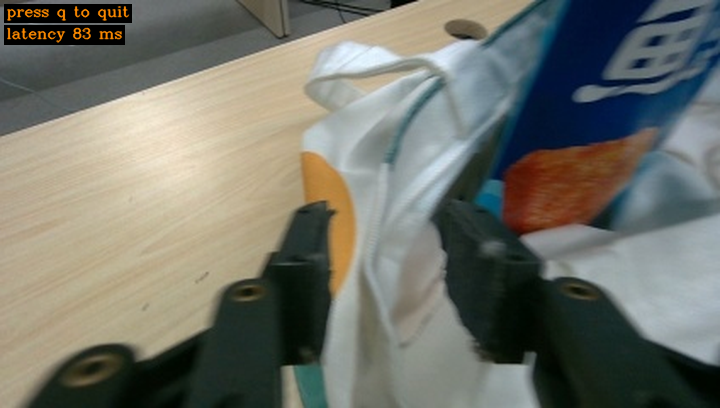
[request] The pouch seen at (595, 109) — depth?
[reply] about 15.7 cm
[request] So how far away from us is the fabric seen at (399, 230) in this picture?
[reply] about 17.4 cm
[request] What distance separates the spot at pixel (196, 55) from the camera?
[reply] about 130.3 cm
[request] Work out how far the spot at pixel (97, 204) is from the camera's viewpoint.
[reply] about 25.3 cm
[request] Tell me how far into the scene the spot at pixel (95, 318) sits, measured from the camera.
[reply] about 20.7 cm
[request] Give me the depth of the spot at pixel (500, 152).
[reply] about 17.0 cm
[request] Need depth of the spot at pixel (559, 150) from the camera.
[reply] about 17.0 cm
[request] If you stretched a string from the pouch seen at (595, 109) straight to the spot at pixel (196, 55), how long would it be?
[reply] about 142.2 cm
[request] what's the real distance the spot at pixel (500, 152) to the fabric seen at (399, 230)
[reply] about 5.9 cm
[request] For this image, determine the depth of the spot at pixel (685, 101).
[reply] about 17.2 cm
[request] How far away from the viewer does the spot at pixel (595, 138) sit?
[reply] about 16.8 cm
